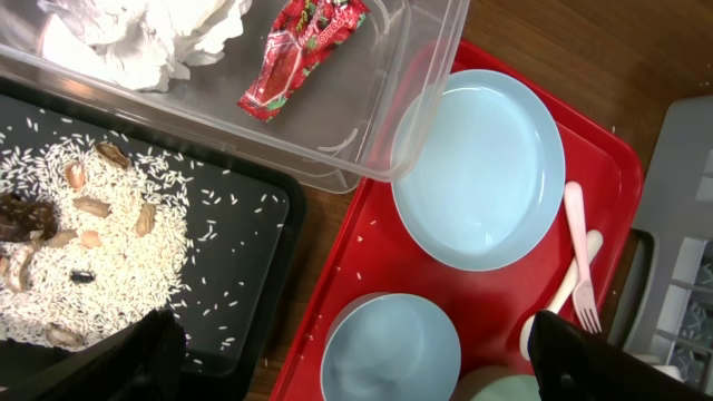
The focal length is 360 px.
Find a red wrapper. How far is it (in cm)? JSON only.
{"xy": [315, 23], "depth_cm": 29.0}
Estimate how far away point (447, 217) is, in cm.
34.2
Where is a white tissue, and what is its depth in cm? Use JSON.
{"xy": [174, 35], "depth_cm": 25.1}
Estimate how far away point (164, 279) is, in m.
0.28
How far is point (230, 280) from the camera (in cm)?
29.3
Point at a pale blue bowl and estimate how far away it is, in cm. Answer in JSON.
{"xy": [479, 193], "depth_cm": 35.1}
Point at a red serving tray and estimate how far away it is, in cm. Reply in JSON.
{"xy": [377, 262], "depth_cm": 32.7}
